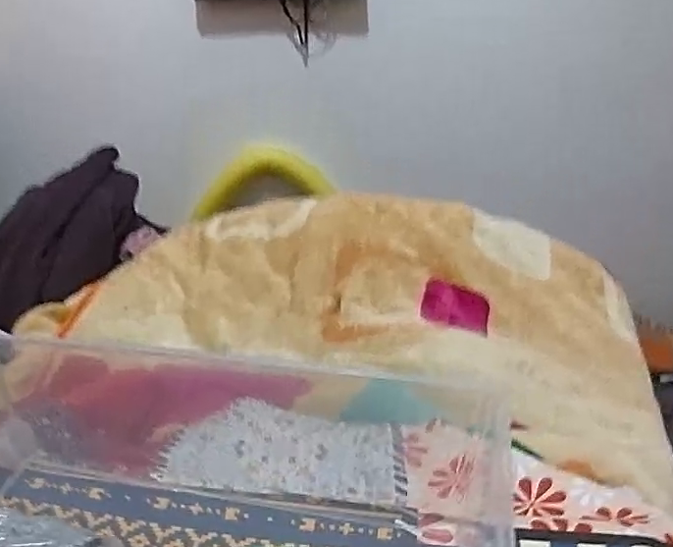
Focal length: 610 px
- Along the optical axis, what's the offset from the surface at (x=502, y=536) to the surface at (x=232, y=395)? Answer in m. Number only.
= 0.091
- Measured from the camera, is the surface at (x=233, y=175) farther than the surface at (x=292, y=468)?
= Yep.
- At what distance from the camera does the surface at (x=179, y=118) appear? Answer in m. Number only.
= 1.537
